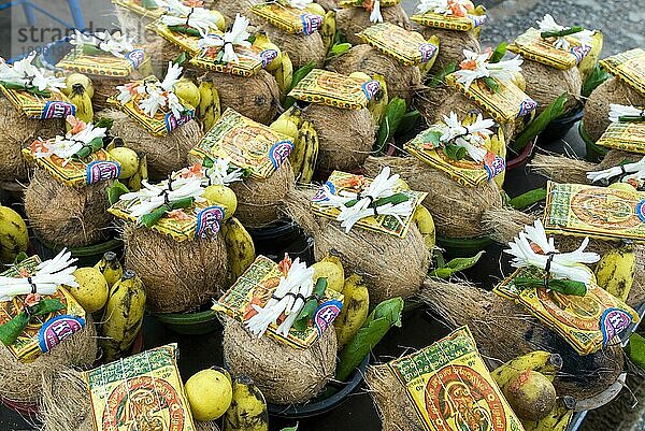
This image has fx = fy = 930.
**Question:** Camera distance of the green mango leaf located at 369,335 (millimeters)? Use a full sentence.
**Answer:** From the viewpoint of this photo, the green mango leaf located at 369,335 is 900mm away.

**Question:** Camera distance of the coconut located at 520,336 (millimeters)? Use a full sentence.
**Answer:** From the viewpoint of this photo, the coconut located at 520,336 is 905mm away.

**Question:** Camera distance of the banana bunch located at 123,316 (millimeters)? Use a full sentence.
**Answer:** From the viewpoint of this photo, the banana bunch located at 123,316 is 906mm away.

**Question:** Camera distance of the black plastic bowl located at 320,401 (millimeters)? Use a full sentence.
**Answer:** From the viewpoint of this photo, the black plastic bowl located at 320,401 is 915mm away.

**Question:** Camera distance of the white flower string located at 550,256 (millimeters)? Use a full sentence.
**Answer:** From the viewpoint of this photo, the white flower string located at 550,256 is 892mm away.

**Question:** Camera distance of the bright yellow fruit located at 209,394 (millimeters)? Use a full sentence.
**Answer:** From the viewpoint of this photo, the bright yellow fruit located at 209,394 is 797mm away.

